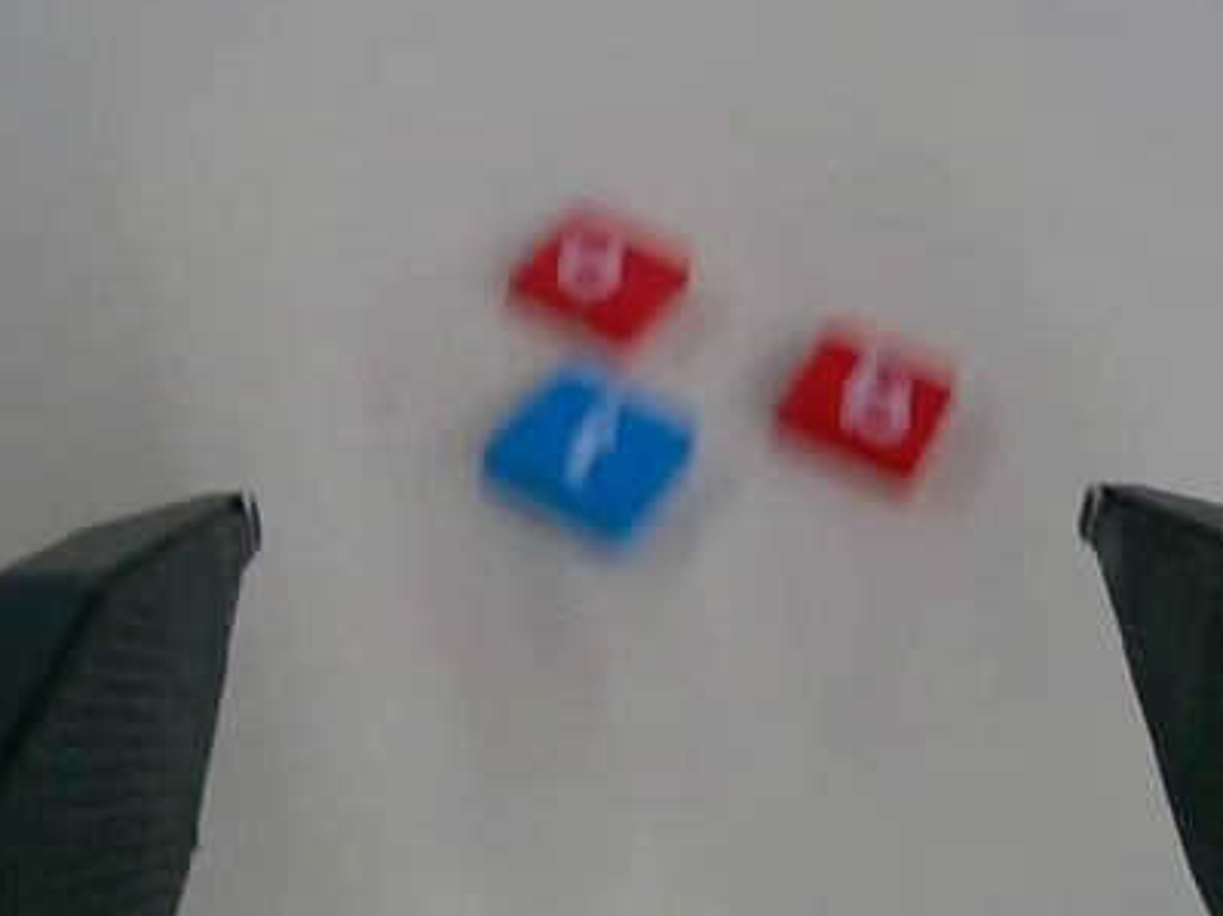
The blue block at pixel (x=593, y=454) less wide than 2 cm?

No.

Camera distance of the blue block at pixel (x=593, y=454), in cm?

24.0 cm.

